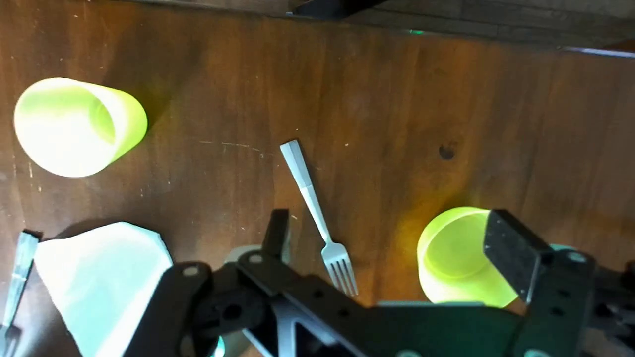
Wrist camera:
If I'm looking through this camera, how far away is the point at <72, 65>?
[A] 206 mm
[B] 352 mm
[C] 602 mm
[B] 352 mm
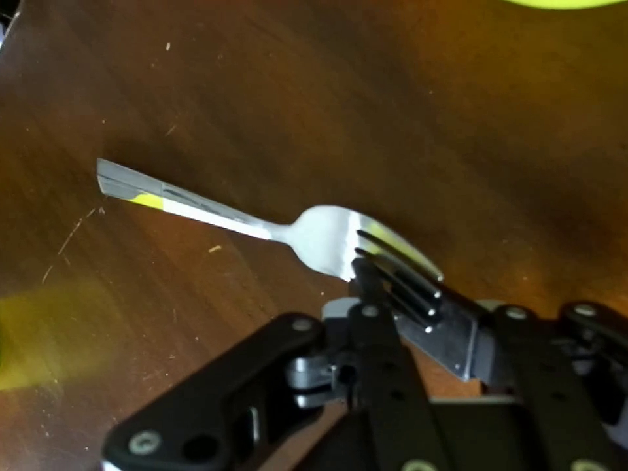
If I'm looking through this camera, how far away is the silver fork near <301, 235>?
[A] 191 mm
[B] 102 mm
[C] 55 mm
[A] 191 mm
